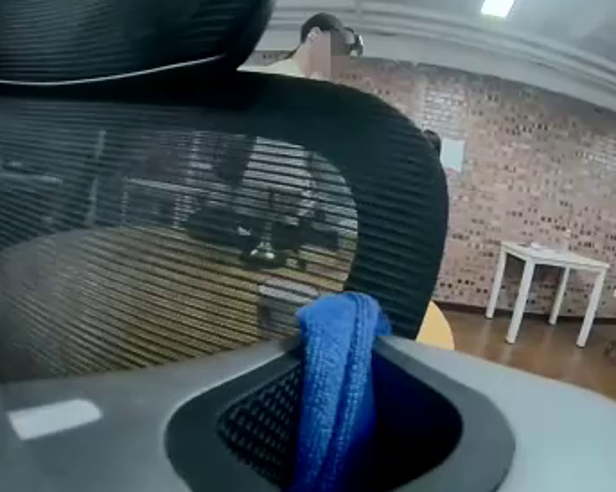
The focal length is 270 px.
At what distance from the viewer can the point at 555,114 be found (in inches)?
71.11

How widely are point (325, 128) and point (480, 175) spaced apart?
2.657 metres

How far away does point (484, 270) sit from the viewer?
2.284m

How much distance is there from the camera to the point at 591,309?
163.4 cm

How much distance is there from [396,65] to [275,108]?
9.342 ft

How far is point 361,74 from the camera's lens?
7.688 feet

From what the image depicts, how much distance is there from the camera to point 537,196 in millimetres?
2020

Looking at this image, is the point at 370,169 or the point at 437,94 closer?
the point at 370,169

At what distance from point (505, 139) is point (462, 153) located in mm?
473

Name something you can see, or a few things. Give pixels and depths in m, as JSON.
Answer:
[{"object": "blue cloth", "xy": [331, 439], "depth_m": 0.083}]

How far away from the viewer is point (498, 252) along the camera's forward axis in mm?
2219

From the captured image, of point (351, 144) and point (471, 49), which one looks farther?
point (471, 49)

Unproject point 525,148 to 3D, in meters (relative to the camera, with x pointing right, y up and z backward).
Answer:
(2.074, 0.888, -1.982)

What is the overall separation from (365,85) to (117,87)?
2759 mm

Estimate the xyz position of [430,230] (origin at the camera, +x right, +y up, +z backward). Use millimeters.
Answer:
(61, 7, -127)

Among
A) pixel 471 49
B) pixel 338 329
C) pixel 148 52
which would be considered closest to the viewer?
pixel 338 329

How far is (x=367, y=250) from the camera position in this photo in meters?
0.131

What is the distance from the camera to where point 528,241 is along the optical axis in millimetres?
2113
